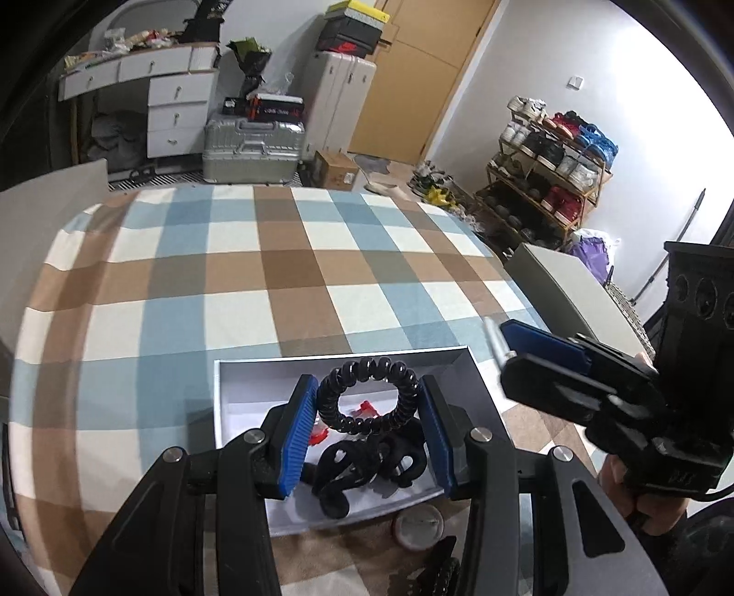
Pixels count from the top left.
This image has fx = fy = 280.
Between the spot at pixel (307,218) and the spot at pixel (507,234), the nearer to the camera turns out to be the spot at pixel (307,218).
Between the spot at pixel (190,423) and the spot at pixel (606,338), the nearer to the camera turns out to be the spot at pixel (190,423).
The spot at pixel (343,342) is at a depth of 25 cm.
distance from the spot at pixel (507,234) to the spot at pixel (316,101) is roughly 125 cm
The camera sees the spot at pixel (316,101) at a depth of 111 cm.
